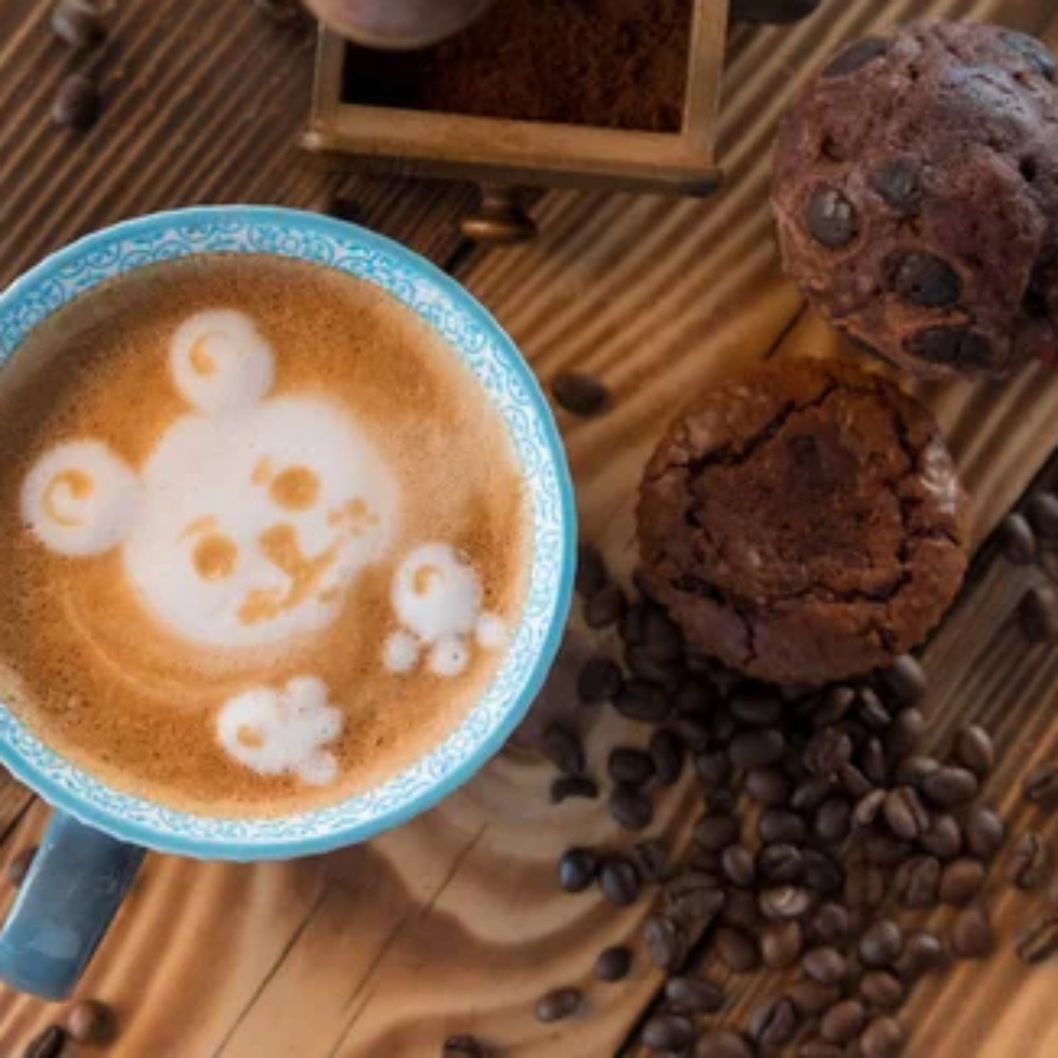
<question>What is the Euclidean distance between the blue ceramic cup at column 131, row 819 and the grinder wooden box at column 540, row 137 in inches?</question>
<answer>5.4 inches</answer>
